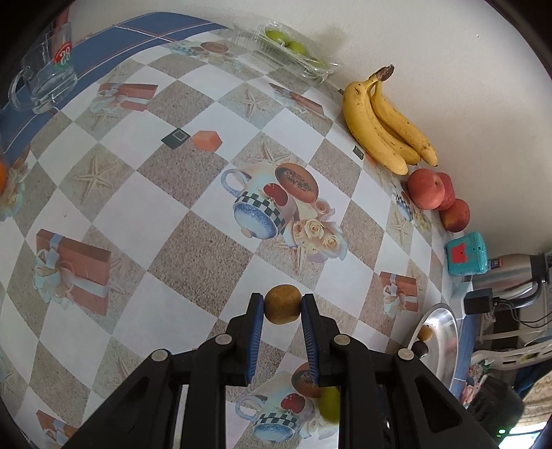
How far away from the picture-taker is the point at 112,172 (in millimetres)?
139

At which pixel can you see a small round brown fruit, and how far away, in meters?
(282, 303), 0.119 meters

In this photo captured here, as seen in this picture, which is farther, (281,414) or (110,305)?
(281,414)

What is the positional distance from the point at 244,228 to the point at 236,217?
0.012 m

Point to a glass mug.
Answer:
(45, 74)

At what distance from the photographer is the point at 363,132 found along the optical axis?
0.269 metres

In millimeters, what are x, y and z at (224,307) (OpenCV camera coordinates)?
(-43, 50, 157)

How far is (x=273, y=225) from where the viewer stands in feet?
0.634

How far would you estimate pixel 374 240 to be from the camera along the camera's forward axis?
246 mm

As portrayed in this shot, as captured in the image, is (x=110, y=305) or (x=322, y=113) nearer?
(x=110, y=305)

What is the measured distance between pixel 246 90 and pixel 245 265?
0.220 meters

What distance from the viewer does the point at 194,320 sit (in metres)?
0.145

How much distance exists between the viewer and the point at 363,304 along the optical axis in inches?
8.51

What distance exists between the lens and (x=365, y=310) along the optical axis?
216 mm

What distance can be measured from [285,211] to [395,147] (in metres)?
0.246

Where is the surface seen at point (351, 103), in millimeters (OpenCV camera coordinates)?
(107, -210, 255)

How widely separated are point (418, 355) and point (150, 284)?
1.078 ft

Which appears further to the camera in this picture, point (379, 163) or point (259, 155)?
point (379, 163)

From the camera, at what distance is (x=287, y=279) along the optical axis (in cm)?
18.6
